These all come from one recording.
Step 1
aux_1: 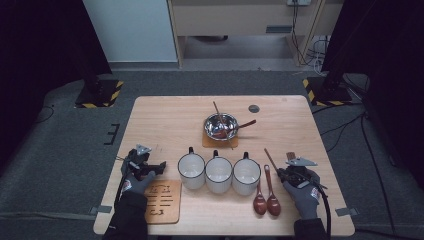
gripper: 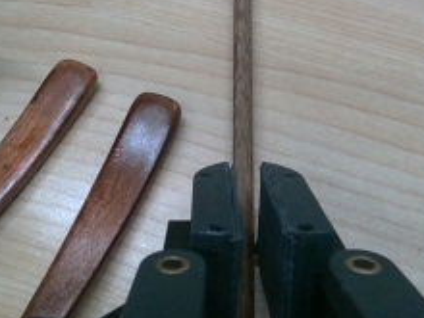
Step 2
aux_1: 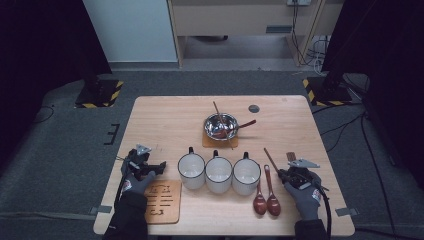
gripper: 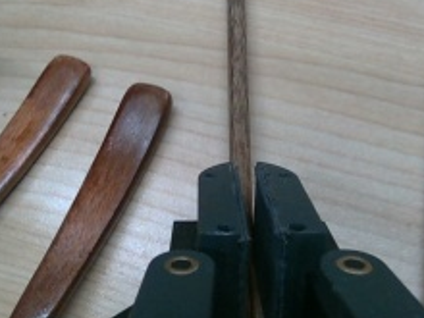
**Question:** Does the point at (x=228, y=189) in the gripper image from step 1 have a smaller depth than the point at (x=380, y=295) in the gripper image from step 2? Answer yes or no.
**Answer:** No

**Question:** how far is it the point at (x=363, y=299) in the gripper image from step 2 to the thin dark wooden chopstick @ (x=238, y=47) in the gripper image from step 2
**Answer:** Roughly 10.3 cm

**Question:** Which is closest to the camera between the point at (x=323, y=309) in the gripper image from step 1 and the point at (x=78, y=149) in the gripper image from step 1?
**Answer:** The point at (x=323, y=309) in the gripper image from step 1

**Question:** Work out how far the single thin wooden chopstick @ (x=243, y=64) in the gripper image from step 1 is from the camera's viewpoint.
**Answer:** Roughly 13.9 cm

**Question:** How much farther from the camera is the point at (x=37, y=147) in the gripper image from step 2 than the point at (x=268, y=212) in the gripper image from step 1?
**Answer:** 4.6 cm

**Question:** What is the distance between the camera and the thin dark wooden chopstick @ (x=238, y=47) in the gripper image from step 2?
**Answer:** Roughly 14.4 cm

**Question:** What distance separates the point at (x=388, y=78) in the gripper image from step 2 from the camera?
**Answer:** Roughly 13.9 cm

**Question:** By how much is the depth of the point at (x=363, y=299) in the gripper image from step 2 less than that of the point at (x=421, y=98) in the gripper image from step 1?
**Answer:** 7.5 cm

